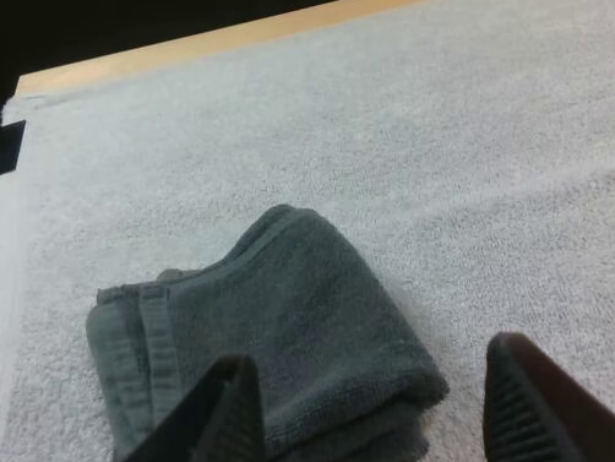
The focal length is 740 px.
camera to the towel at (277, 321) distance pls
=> 14.8 in
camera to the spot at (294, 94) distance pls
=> 23.2 in
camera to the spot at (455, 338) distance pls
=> 15.5 in
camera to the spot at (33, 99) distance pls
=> 26.0 in
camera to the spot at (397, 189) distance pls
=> 19.1 in
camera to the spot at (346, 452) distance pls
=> 13.2 in
